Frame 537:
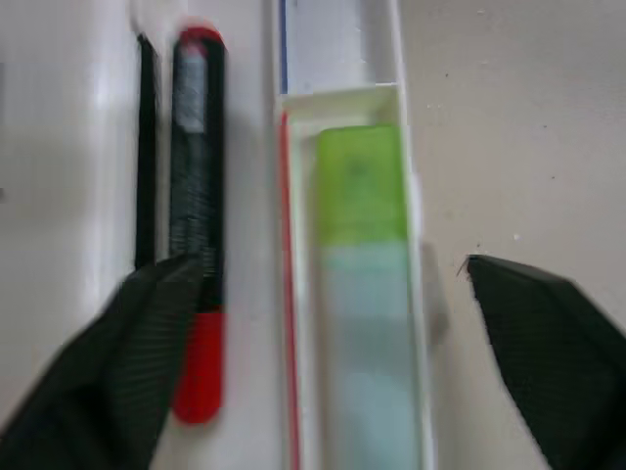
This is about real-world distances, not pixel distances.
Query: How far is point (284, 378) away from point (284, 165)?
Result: 6.7 cm
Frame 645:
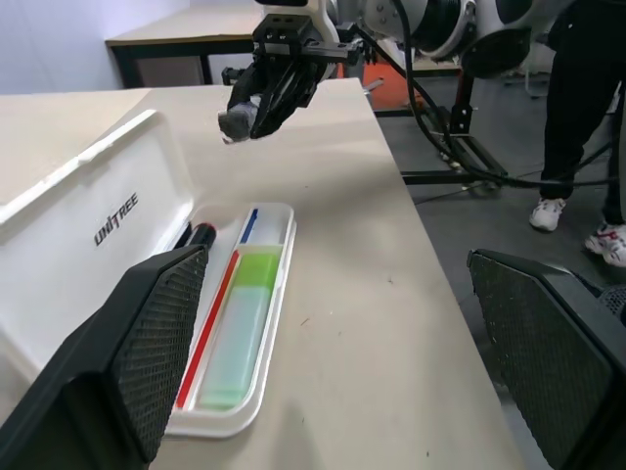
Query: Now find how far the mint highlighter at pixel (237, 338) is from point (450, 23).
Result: 30.6 cm
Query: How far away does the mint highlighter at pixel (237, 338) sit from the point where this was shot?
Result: 21.4 cm
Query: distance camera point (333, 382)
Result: 19.2 cm
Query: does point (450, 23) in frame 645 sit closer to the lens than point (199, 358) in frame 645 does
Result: Nope
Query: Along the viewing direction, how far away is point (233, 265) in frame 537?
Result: 12.5 cm
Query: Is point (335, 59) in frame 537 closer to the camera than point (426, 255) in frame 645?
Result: Yep
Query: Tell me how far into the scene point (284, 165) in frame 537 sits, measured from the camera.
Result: 12.6 cm
